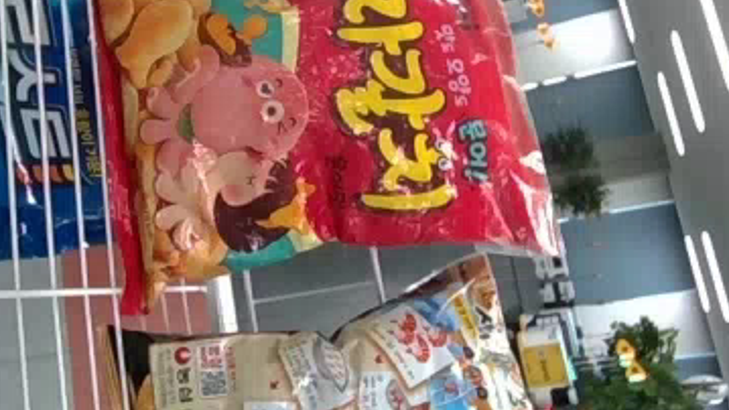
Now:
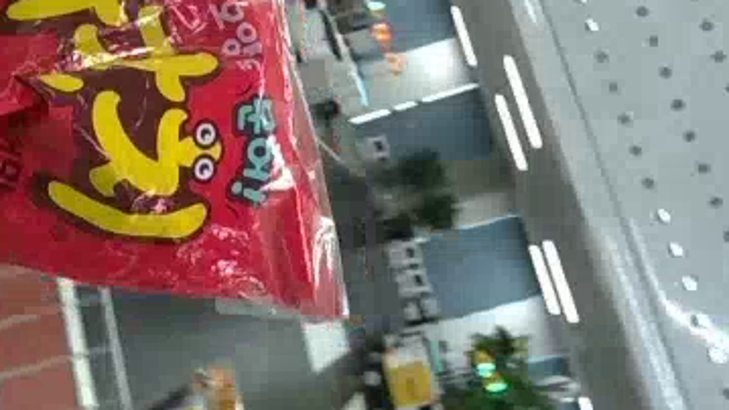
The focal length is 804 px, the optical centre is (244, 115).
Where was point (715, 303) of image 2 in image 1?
out of view
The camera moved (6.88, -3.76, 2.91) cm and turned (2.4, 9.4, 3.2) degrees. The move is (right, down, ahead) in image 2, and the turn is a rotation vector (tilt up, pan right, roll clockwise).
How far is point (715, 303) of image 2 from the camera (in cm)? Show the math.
Same point in image 1: out of view, so can't triangulate
Estimated depth ~ 33.3 cm
